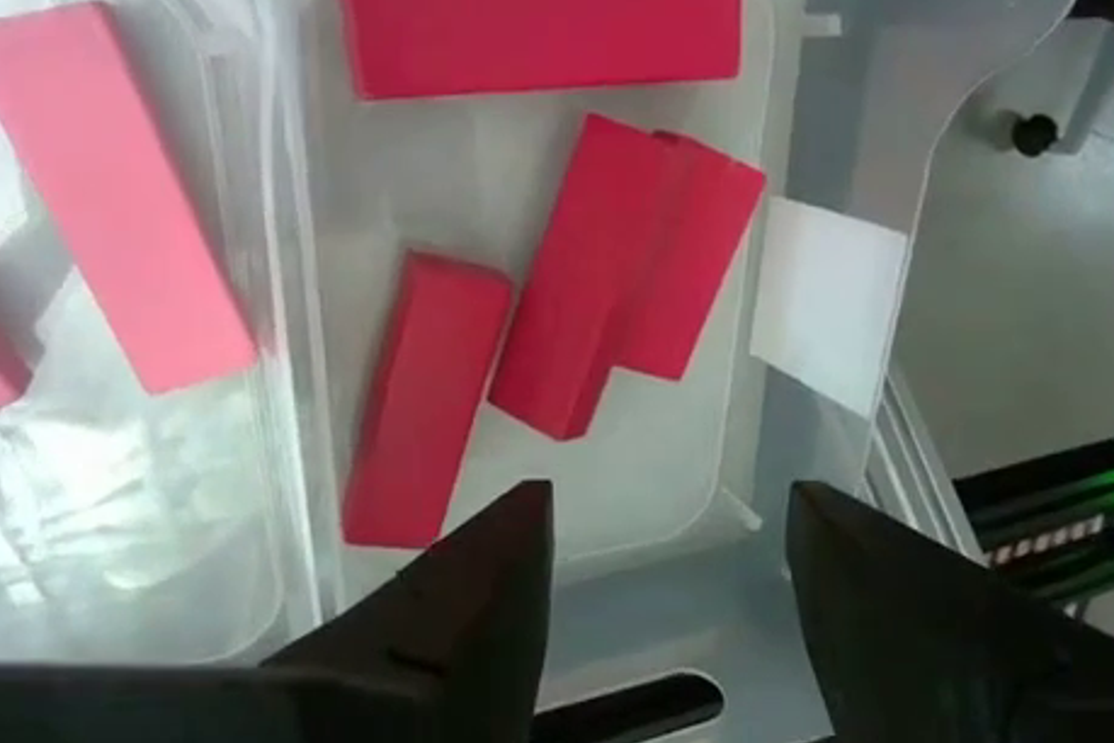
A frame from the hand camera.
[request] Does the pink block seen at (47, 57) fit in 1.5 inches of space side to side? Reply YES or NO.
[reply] YES.
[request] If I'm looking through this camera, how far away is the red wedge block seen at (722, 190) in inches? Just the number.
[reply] 8.0
